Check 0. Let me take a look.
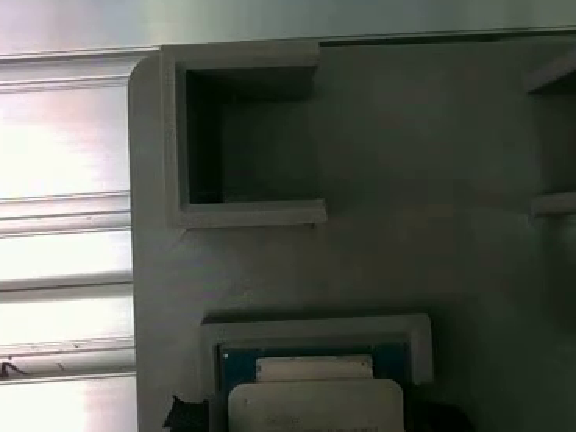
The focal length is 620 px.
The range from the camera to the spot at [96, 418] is 6.6 in.
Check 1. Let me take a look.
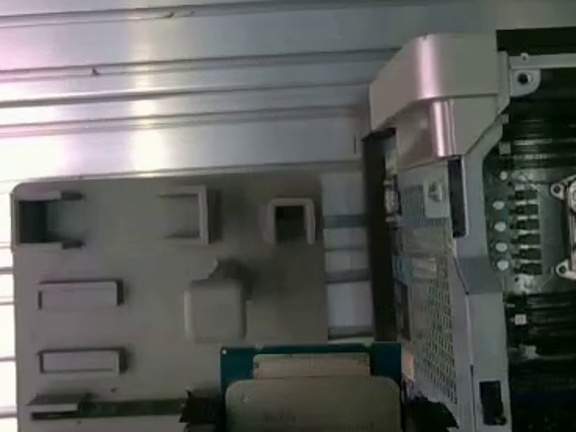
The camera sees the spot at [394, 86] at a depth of 12.8 in.
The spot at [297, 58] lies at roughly 17.5 in from the camera.
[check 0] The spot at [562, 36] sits 7.0 in from the camera.
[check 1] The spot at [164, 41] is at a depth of 17.3 in.
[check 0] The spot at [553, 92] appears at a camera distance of 6.5 in.
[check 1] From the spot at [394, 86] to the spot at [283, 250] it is 6.2 in.
